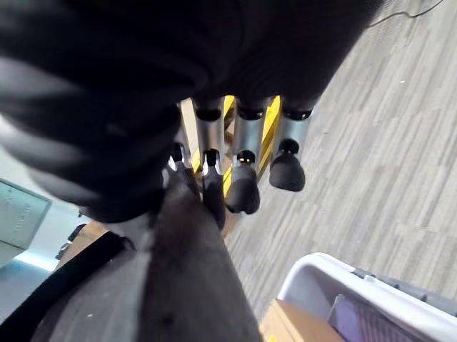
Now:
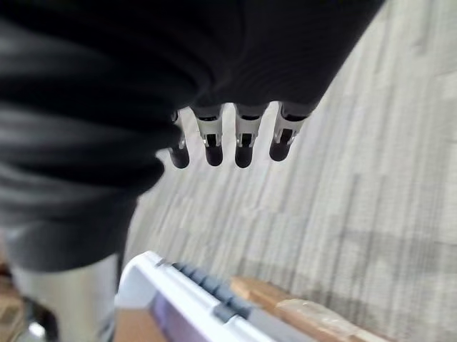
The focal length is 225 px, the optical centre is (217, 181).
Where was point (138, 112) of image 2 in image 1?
on the gripper
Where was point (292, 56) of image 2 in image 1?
on the gripper
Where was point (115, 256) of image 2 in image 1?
on the gripper
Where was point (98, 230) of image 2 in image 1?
on the gripper
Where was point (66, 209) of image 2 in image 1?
on the gripper
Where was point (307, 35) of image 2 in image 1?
on the gripper
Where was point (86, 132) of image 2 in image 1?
on the gripper
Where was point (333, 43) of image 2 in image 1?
on the gripper
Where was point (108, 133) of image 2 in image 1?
on the gripper
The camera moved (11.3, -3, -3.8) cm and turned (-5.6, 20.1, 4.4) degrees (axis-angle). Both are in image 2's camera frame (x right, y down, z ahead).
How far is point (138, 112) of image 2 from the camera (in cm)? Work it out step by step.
Match in image 1: it moves with the camera, so can't triangulate
Estimated depth ≈ 5.4 cm
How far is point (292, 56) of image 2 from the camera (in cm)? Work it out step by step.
Match in image 1: it moves with the camera, so can't triangulate
Estimated depth ≈ 7.1 cm
